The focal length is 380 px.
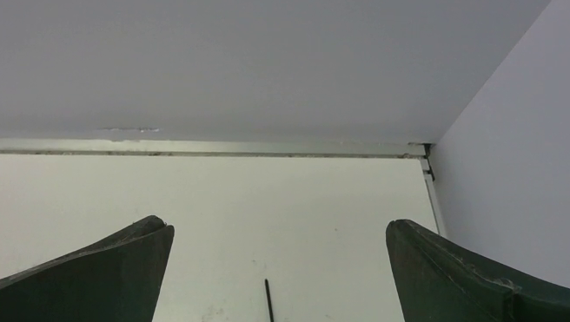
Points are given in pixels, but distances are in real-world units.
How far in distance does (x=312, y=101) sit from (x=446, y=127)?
0.765 feet

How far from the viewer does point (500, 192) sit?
0.489 m

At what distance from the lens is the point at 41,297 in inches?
2.77

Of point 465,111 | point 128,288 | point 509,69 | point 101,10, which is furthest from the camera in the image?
point 465,111

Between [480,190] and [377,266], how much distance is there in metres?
0.180

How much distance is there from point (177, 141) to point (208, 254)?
192 mm

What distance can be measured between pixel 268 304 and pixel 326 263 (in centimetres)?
9.6

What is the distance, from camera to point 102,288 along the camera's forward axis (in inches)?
3.64

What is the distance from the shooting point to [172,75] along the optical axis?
485mm

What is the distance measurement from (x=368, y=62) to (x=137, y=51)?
28.2 centimetres

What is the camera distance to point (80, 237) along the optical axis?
49.9 cm

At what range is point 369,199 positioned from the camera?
22.63 inches

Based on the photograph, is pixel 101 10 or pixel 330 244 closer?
pixel 101 10

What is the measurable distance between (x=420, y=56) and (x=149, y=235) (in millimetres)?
440

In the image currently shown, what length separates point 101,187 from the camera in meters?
0.541

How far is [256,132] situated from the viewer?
601 mm

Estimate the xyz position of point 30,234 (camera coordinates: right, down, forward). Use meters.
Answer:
(-0.340, 0.099, 0.494)

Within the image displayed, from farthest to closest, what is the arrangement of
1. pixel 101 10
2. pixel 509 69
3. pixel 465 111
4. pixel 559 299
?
pixel 465 111
pixel 509 69
pixel 101 10
pixel 559 299

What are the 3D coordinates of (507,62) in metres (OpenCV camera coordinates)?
(0.281, -0.124, 0.477)

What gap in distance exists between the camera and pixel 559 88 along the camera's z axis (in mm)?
399

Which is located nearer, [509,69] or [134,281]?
[134,281]

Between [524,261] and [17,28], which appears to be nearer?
[17,28]

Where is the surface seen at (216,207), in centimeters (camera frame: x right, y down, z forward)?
(-9.8, 6.8, 54.1)
